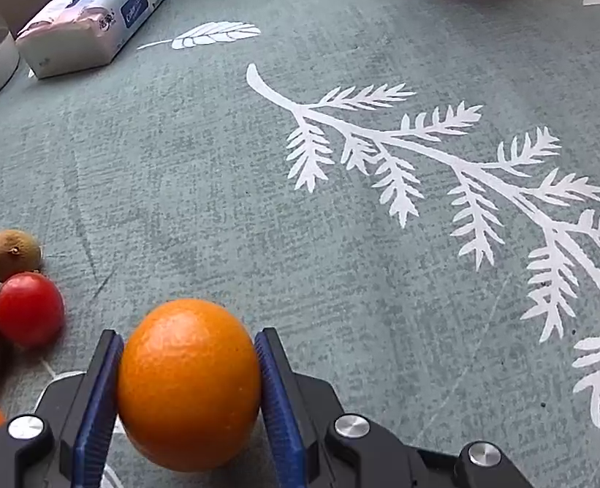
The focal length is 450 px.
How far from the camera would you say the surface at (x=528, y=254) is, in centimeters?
Approximately 14.6 cm.
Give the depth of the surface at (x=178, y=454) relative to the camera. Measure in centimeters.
I'd estimate 9.6 cm.
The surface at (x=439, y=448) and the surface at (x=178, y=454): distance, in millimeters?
Somewhere around 71 mm.
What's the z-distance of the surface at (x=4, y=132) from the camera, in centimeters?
Maybe 27.1 cm.
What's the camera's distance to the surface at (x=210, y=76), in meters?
The surface at (x=210, y=76) sits about 0.252 m away.
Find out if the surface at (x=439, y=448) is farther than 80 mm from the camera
yes
